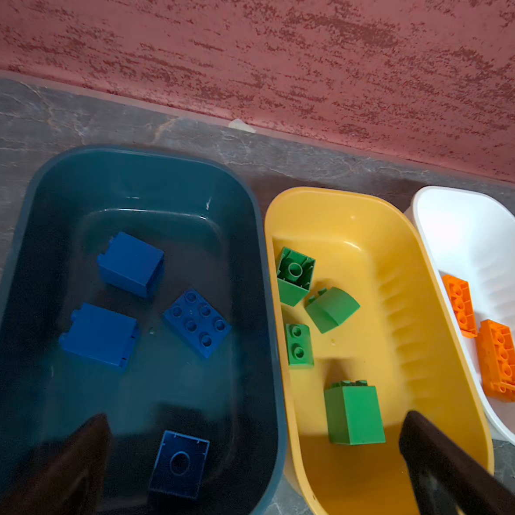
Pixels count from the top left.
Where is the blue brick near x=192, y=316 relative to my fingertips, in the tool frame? Left 4.8 centimeters, then down 5.6 centimeters, then forward 13.3 centimeters
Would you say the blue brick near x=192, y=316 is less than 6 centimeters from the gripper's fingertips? Nope
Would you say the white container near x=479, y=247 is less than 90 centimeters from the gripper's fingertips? Yep
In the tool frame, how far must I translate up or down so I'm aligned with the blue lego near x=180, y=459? Down 11.2 centimeters
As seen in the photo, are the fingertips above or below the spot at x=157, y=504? Above
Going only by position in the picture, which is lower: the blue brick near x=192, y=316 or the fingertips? The fingertips
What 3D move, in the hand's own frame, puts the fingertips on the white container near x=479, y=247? Right 29.7 centimeters, then down 7.1 centimeters, then forward 28.8 centimeters
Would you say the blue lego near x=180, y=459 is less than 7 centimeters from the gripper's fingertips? Nope
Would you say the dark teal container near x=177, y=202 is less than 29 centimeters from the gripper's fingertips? Yep
